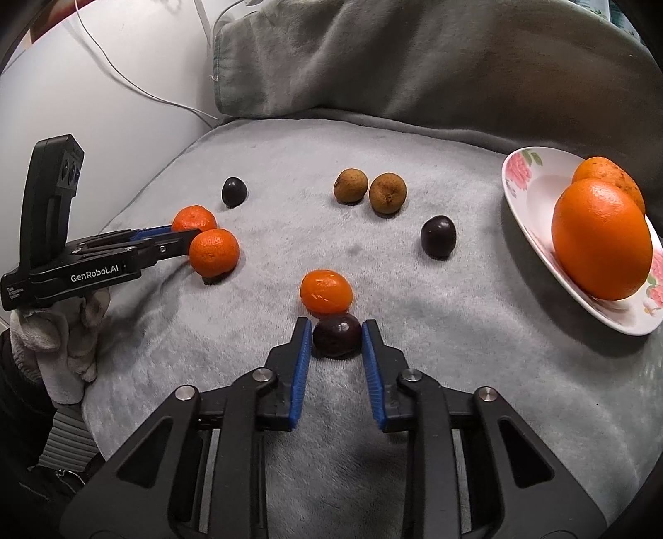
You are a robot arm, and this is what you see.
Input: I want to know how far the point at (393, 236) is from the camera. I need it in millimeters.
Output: roughly 163 millimeters
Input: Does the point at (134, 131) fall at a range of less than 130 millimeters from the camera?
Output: nope
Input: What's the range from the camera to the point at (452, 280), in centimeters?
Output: roughly 13.4 centimeters
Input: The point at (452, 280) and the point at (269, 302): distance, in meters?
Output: roughly 0.108 meters
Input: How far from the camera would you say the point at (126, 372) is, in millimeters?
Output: roughly 127 millimeters
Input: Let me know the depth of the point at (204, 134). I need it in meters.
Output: roughly 0.395 meters
